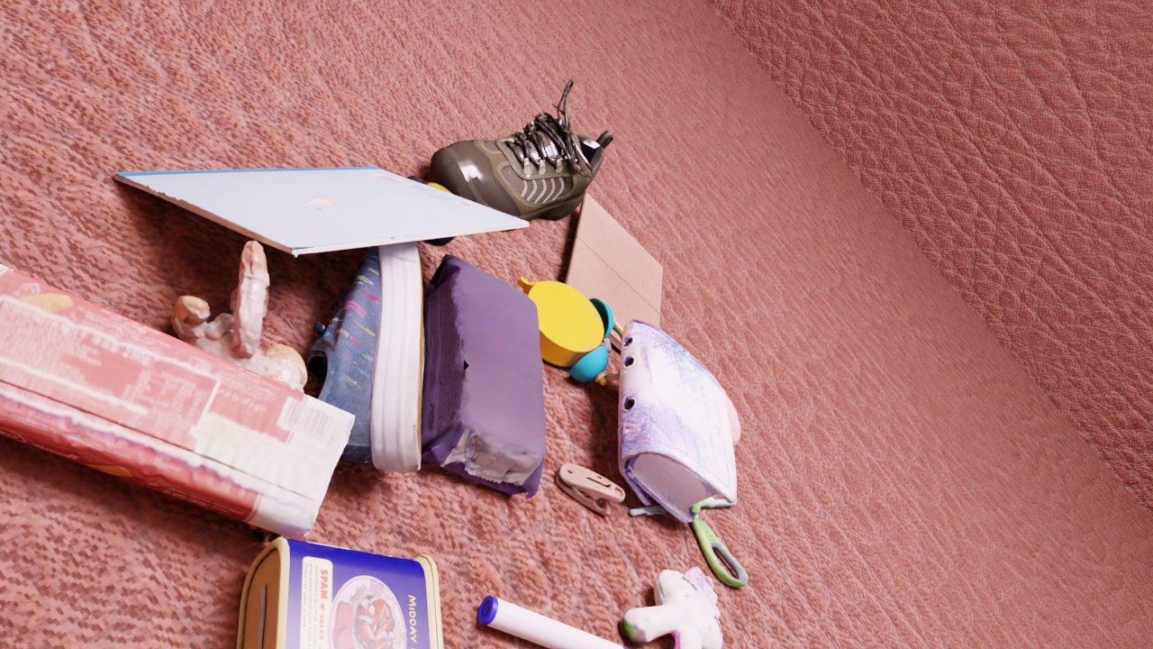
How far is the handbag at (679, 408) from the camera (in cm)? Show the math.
Edge pixels: (681, 345), (675, 518)
Physical size ~ 16.0 cm
Size in pixels = sqrt((681 - 675)**2 + (518 - 345)**2) = 173 px
Focal length ~ 830 px
Distance from the camera = focal length * physical size / size in pixels = 830 * 16.0 / 173 = 76.8 cm
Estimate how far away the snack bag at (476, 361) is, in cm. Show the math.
Edge pixels: (487, 272), (482, 484)
Physical size ~ 17.0 cm
Size in pixels = sqrt((487 - 482)**2 + (484 - 272)**2) = 212 px
Distance from the camera = focal length * physical size / size in pixels = 830 * 17.0 / 212 = 66.6 cm
